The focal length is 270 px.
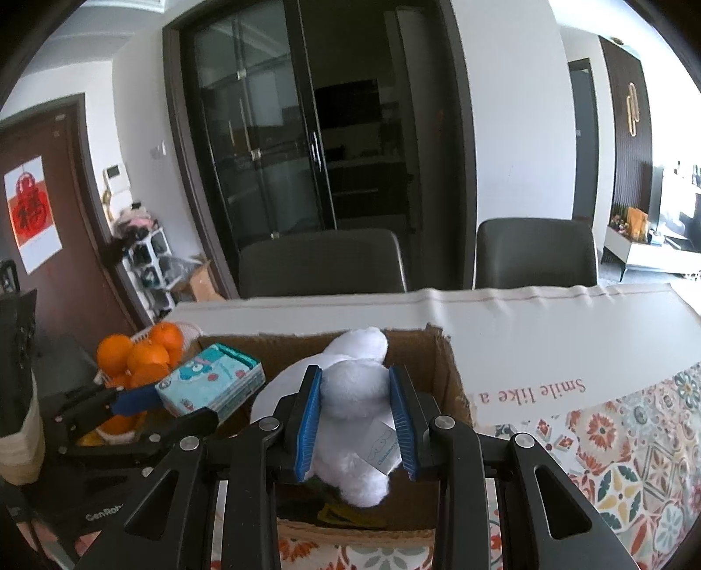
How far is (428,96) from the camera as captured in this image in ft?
3.37

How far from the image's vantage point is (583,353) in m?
0.30

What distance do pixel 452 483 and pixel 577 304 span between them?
52.8cm

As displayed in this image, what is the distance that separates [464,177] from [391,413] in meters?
1.24

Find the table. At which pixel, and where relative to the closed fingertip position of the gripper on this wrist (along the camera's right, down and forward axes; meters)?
[526, 325], offset (0.282, 0.001, 0.248)

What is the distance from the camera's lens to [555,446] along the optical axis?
0.677 feet

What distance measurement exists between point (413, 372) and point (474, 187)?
1146 mm

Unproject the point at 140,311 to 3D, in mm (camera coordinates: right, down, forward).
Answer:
(-1460, 61, 1420)

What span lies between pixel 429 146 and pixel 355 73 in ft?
6.63

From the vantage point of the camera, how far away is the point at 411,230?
147.6cm

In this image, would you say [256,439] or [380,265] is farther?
[380,265]

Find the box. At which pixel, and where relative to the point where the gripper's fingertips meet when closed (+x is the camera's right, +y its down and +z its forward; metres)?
(451,377), offset (0.061, 0.012, 0.031)

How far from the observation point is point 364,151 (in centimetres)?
272.8

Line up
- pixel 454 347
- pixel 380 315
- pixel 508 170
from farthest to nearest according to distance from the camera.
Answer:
1. pixel 508 170
2. pixel 380 315
3. pixel 454 347

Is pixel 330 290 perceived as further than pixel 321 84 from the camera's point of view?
No

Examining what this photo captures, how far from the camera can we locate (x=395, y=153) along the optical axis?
2.68 m

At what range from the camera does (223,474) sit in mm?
62

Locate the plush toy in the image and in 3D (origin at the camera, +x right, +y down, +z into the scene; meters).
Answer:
(355,395), at (0.000, 0.038, 0.104)

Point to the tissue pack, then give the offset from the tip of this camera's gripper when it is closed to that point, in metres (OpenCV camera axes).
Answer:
(210,379), offset (-0.098, 0.015, 0.029)

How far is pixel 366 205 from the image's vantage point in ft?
9.78

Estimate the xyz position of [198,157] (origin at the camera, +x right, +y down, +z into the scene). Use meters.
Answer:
(-0.886, -0.823, 1.188)
